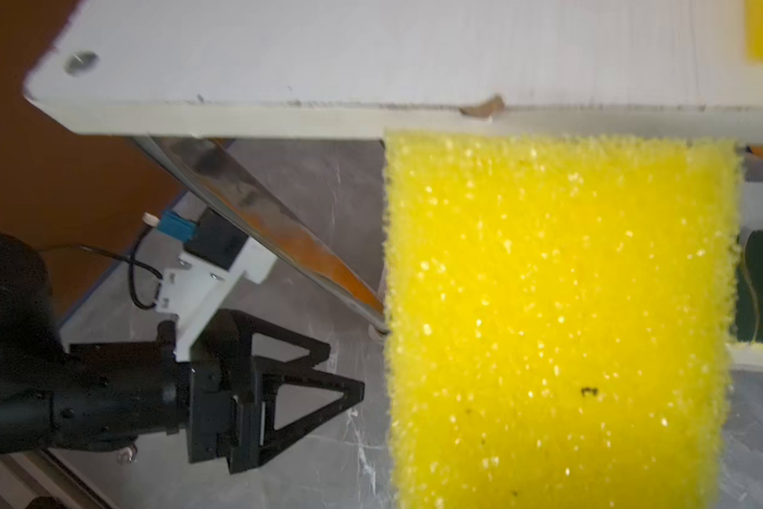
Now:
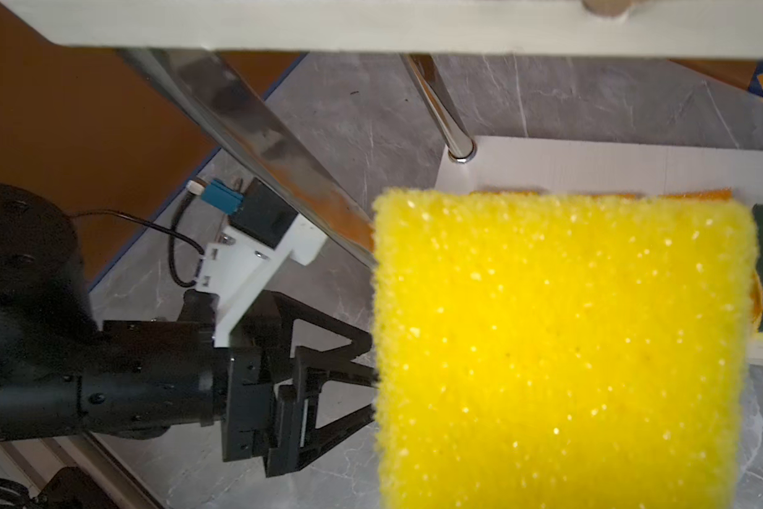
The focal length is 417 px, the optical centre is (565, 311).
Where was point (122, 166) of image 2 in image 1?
[96, 206]
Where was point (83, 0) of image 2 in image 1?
[103, 107]
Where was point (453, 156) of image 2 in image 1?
hidden
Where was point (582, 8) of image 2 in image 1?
[461, 114]
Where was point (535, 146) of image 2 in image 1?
hidden
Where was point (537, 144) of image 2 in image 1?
hidden
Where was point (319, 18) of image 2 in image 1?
[280, 119]
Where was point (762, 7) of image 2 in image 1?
[576, 115]
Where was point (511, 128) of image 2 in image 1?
hidden
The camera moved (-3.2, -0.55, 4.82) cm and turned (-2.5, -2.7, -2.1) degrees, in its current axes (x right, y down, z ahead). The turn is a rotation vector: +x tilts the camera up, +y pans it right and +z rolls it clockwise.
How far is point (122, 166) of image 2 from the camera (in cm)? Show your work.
Same point in image 1: (96, 206)
Lens distortion: small, but non-square pixels can throw off triangulation
Estimated depth ~ 51.7 cm
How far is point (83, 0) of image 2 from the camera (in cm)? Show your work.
Same point in image 1: (103, 107)
Lens distortion: small, but non-square pixels can throw off triangulation
Estimated depth ~ 11.6 cm
